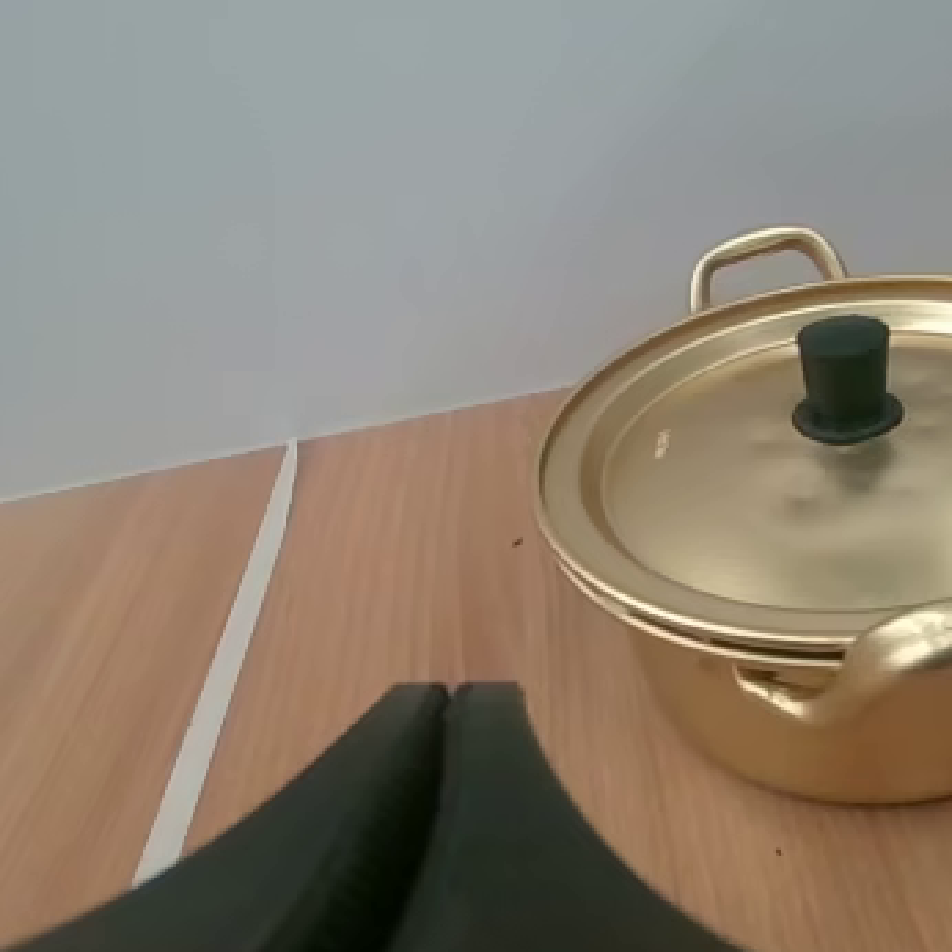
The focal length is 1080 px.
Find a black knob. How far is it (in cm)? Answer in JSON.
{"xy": [846, 350], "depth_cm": 26.0}
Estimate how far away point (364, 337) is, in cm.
48.4
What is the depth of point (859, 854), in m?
0.260
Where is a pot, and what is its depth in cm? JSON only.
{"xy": [876, 515], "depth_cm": 24.8}
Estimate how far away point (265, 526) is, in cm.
44.9
